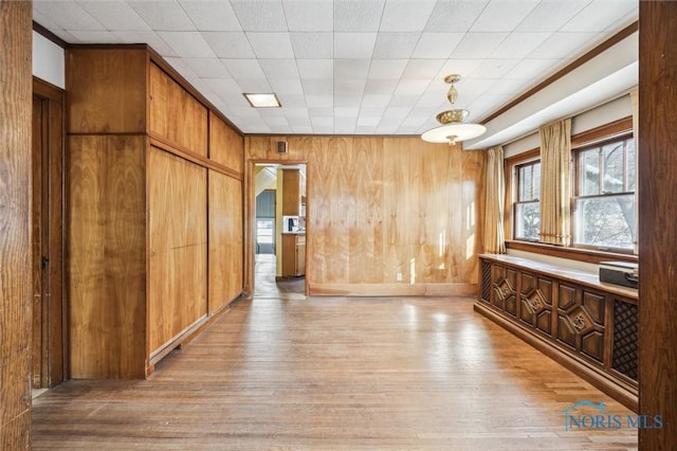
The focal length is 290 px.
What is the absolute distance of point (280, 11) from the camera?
211cm

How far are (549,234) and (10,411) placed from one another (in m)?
4.52

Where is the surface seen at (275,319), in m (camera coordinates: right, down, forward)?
(-0.86, 1.27, 4.01)

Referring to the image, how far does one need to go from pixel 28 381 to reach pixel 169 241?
93.6 inches

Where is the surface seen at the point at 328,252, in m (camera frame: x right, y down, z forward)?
(-0.18, 0.48, 5.26)

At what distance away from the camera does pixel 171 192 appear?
9.72ft

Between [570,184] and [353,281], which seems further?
[353,281]

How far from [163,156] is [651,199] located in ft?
10.7

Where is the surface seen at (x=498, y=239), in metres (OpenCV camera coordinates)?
(2.61, 0.23, 4.79)

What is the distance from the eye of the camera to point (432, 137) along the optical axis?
2.99 metres

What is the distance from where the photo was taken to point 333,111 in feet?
13.3

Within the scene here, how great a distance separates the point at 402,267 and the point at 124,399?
4.15m

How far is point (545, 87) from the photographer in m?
3.15

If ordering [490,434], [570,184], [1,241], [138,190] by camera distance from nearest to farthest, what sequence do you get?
[1,241] → [490,434] → [138,190] → [570,184]

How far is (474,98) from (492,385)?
315 centimetres

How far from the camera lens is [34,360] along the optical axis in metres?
2.36

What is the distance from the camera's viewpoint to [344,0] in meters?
2.01

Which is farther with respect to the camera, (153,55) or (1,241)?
(153,55)

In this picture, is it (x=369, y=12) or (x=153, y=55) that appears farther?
(x=153, y=55)

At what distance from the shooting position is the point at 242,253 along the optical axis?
5.17m

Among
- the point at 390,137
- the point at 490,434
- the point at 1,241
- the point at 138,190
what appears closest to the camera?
the point at 1,241

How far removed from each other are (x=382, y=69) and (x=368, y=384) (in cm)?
288

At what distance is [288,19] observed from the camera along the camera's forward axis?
2.19 metres
